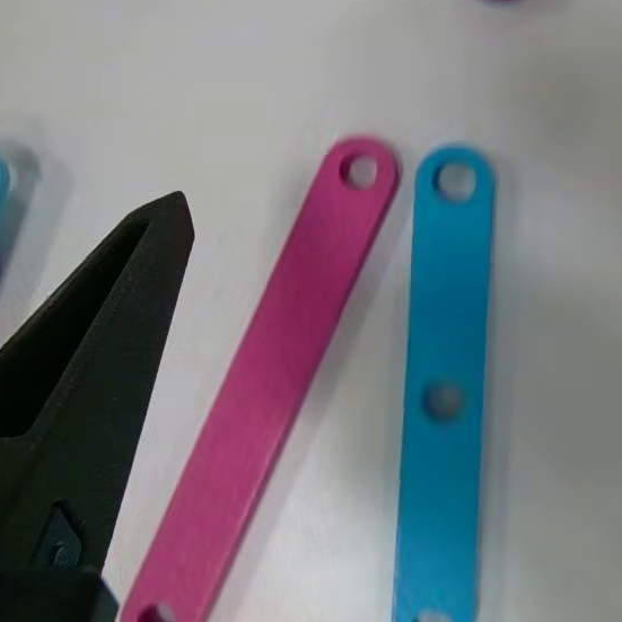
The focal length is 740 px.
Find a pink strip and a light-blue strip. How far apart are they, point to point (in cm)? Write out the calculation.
Pink strip: at (277, 370), depth ≈ 16.9 cm
Light-blue strip: at (446, 370), depth ≈ 16.6 cm
Offset across the image ≈ 3.9 cm
Depth offset = 16.9 − 16.6 = 0.3 cm
Total distance = √(offset across the image² + depth offset²) = √(3.9² + 0.3²) = 3.9 cm
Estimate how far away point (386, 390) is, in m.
0.17
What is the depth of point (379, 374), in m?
0.17
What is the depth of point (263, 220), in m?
0.18
